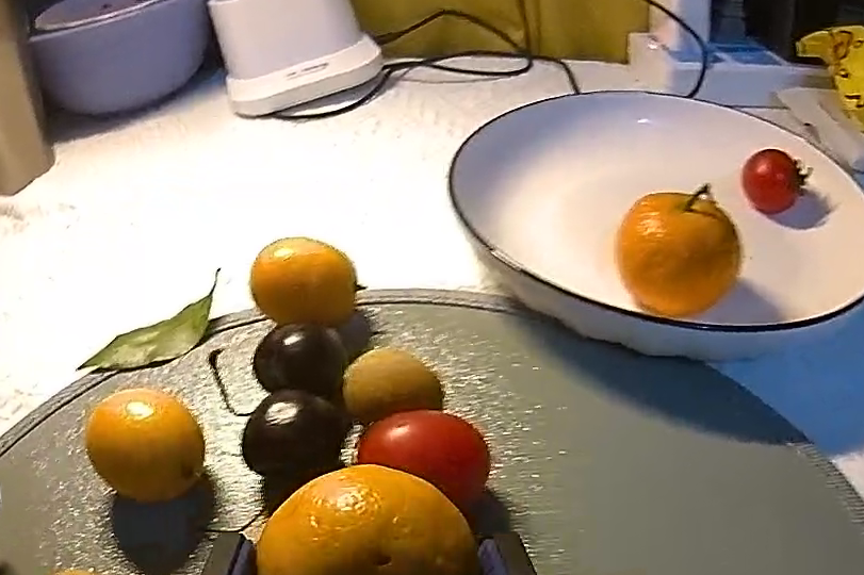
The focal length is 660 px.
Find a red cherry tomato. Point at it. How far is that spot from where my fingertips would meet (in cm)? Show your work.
Where the fingertips would meet: at (372, 558), depth: about 12.9 cm
Red cherry tomato: at (437, 446), depth: about 15.6 cm
Forward = object depth - fingertip depth = 15.6 - 12.9 = 2.7 cm
Right of the fingertips: about 1.6 cm
Down from the fingertips: about -2.0 cm
Total distance = sqrt(forward^2 + right^2 + down^2) = sqrt(2.7^2 + 1.6^2 + (-2.0)^2) = 3.7 cm
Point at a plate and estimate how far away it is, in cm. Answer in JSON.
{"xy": [543, 182], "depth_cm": 27.3}
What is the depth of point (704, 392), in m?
0.187
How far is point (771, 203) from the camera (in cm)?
23.4
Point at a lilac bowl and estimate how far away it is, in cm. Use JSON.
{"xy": [111, 48], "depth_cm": 36.2}
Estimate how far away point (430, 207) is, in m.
0.285
